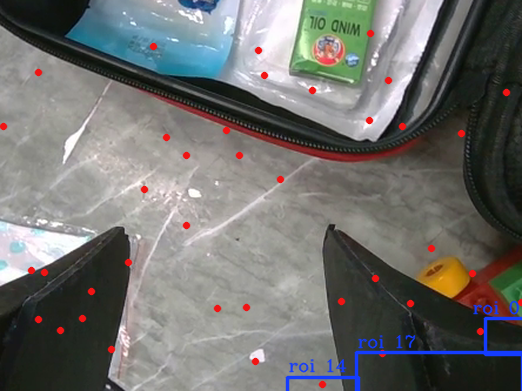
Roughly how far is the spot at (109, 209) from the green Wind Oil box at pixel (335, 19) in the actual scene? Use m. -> Around 0.176 m
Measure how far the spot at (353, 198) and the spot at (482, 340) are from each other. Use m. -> Around 0.213 m
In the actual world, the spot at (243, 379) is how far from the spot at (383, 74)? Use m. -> Around 0.197 m
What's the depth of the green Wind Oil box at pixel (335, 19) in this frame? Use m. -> Around 0.223 m
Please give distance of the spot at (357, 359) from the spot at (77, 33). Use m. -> Around 0.239 m
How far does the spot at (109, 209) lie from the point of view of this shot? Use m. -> Around 0.291 m
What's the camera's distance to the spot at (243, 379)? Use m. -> Around 0.286 m
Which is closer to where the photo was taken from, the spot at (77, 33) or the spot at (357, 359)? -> The spot at (357, 359)
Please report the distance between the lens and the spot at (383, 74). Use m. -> Around 0.242 m
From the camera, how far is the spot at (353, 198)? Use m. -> Around 0.270 m
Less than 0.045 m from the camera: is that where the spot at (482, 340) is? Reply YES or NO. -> NO
